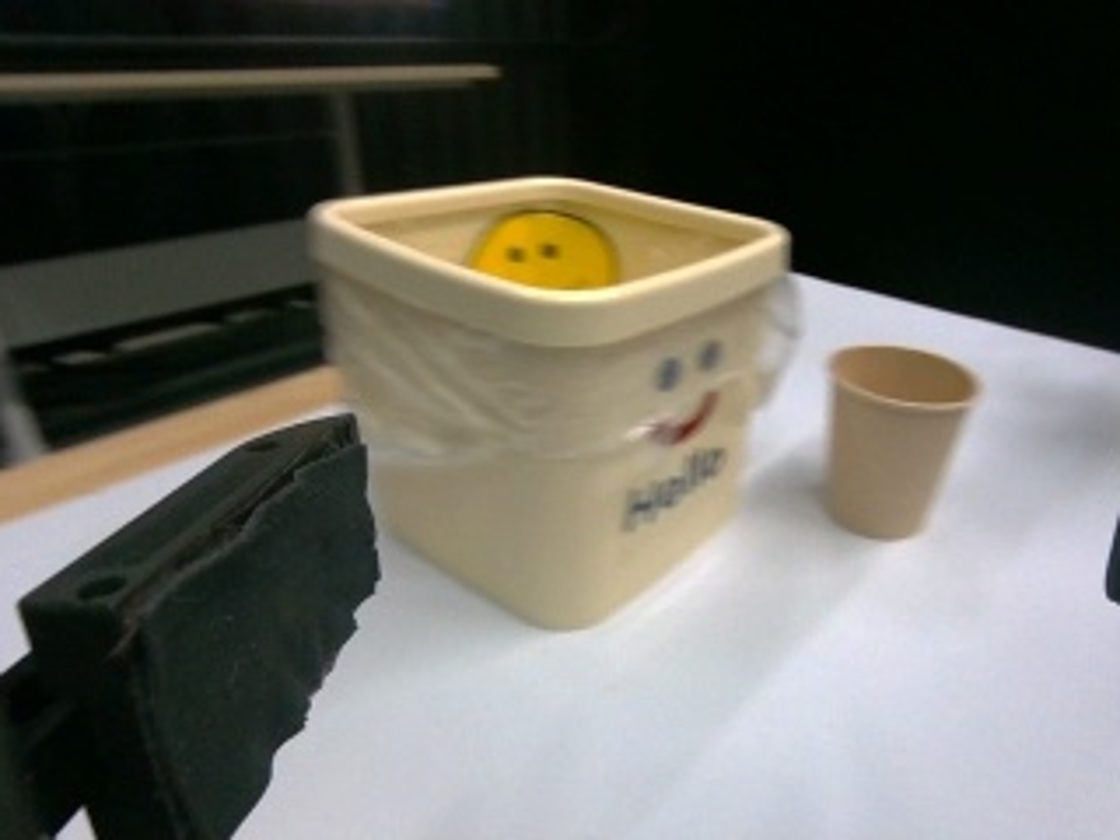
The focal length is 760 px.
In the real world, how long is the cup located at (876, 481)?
100 mm.
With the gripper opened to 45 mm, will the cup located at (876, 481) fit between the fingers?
No.
